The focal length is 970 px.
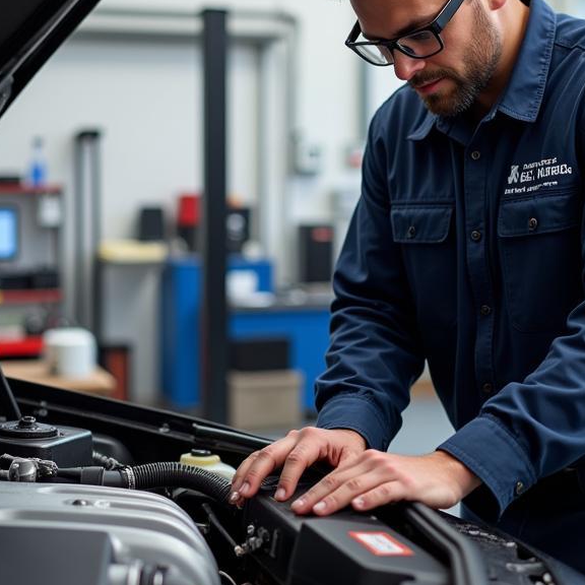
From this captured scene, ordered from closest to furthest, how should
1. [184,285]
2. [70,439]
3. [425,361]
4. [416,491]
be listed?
[416,491] → [70,439] → [425,361] → [184,285]

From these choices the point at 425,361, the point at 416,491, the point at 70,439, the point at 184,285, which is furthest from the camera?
the point at 184,285

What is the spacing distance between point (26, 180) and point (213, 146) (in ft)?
8.92

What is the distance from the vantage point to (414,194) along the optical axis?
154 cm

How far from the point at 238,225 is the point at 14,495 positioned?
557cm

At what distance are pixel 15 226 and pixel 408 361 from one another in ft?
14.8

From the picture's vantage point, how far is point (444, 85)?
138 centimetres

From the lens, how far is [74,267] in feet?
21.3

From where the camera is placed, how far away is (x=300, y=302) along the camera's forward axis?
6.02 m

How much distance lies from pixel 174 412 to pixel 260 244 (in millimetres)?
5509

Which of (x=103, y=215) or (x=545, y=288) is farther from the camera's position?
(x=103, y=215)

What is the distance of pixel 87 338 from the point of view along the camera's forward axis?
13.3ft

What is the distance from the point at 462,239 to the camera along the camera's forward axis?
1465mm

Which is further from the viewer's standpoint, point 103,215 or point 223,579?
point 103,215

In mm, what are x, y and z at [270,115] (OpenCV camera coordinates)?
(-157, -1275, 6916)

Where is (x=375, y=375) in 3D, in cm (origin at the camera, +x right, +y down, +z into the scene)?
(13, 13, 149)

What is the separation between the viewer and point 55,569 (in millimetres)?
846

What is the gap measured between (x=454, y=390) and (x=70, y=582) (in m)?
0.83

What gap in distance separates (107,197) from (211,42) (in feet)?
9.05

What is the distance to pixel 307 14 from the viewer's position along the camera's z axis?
6.87 meters

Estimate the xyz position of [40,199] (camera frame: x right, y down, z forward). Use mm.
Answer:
(-1657, -611, 6321)

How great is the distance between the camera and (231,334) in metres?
5.92

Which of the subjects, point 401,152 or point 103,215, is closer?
point 401,152
